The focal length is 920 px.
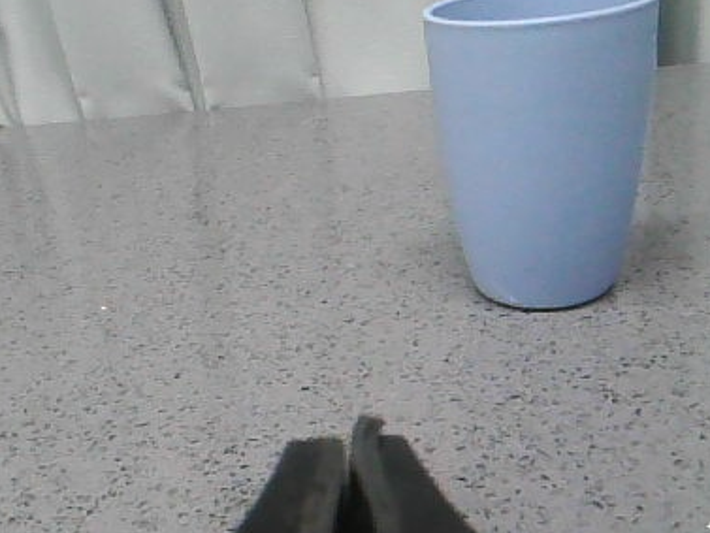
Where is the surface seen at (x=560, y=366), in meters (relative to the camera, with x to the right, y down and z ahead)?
(0.067, 0.032, 0.300)

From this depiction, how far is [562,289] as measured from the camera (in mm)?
331

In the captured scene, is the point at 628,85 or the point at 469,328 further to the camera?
the point at 469,328

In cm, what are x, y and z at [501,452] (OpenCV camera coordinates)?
(4.1, 5.2, 25.9)

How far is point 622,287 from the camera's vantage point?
34.9 cm

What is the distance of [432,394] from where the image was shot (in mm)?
292

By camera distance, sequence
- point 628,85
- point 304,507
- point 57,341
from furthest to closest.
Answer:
1. point 57,341
2. point 628,85
3. point 304,507

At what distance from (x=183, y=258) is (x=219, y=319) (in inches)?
2.81

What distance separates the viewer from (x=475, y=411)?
11.06 inches

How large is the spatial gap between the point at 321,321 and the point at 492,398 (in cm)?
8.5

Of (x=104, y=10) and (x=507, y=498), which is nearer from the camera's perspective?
(x=507, y=498)

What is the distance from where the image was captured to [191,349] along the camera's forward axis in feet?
1.109

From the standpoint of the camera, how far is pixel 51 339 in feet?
1.171

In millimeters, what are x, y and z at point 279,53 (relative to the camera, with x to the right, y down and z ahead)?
(-54, -153, 669)

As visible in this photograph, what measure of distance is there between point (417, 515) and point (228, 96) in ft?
2.022

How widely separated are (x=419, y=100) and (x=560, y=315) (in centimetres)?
34.0

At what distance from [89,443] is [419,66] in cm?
45.3

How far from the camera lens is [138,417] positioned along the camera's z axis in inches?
11.71

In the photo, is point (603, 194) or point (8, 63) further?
point (8, 63)

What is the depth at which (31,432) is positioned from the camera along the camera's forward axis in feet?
0.970

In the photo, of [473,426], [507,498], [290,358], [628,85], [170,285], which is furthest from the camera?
[170,285]

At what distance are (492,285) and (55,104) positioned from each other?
1.547ft

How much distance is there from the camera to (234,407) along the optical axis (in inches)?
11.71
